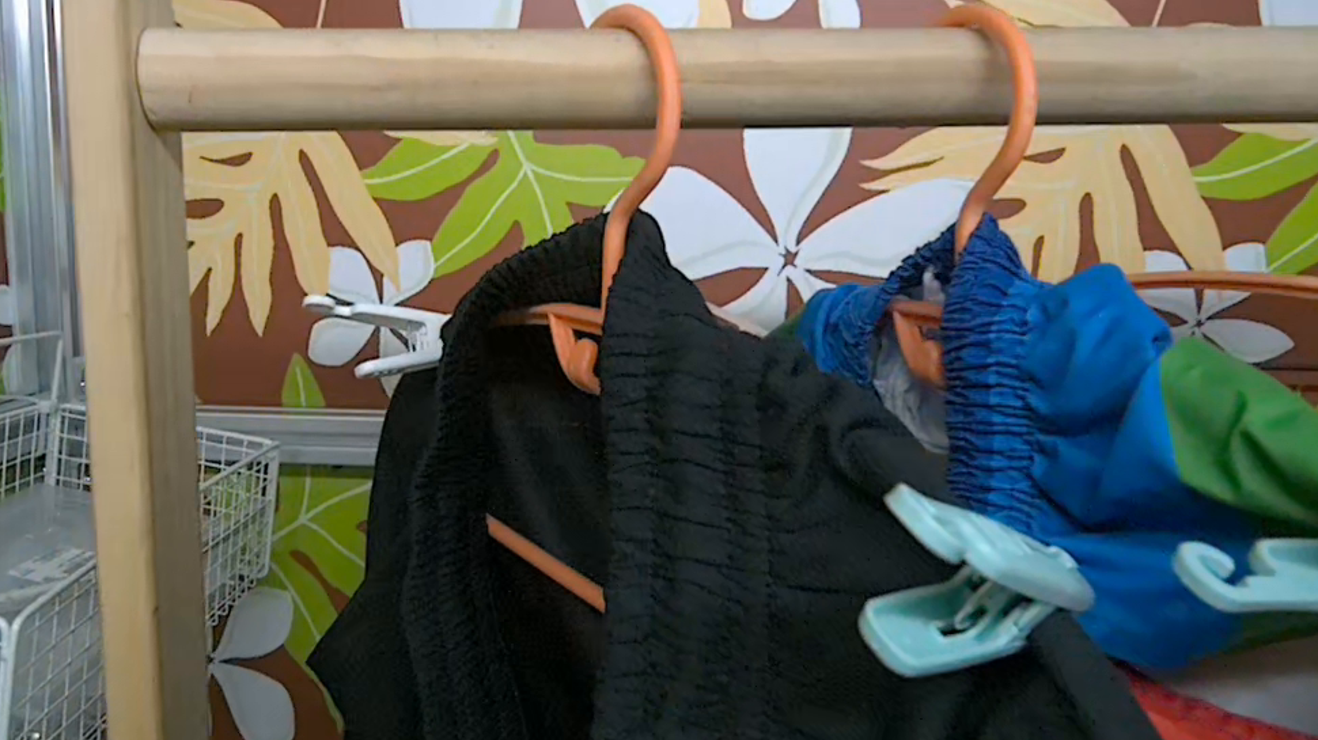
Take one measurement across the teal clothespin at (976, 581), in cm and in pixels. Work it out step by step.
Physical size ≈ 3.2 cm
Edge pixels: (941, 673), (999, 522)
Apparent size = √((999 - 941)² + (673 - 522)²) = 162 px
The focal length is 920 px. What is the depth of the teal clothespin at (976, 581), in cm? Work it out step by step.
Distance = focal length × physical size / apparent size = 920 × 3.2 / 162 = 18.2 cm
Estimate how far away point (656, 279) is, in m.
0.26
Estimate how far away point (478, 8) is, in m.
0.57
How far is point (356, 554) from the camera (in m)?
0.62
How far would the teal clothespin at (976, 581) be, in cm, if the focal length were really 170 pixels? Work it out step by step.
Distance = focal length × physical size / apparent size = 170 × 3.2 / 162 = 3.4 cm
